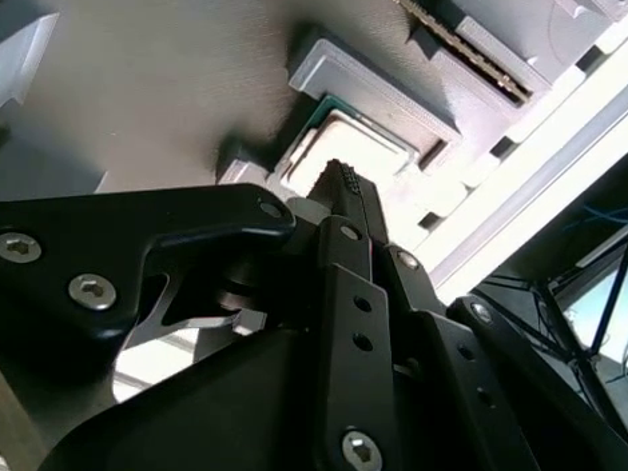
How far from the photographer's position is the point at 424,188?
0.194 metres

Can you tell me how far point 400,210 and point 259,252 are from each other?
99mm

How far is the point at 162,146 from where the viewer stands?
0.597ft

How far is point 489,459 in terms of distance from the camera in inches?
2.91

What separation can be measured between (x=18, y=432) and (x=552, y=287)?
1.311 meters

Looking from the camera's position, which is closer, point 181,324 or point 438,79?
point 181,324

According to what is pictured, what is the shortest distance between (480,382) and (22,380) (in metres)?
0.071

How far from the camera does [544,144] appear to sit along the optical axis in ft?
0.637

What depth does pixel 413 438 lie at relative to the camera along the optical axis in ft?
0.267

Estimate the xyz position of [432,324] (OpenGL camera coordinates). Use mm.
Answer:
(23, -17, -101)

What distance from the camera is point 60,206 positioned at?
3.43 inches

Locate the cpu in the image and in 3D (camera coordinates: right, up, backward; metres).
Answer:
(372, 150), at (0.019, 0.028, -0.172)

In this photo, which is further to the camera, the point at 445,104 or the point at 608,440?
the point at 445,104

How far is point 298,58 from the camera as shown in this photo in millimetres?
158

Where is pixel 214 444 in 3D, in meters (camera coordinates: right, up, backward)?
(-0.012, -0.026, -0.066)

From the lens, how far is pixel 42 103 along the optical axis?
17.1 cm

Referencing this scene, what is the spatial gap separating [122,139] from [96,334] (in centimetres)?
12.4

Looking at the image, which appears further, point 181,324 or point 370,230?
point 370,230
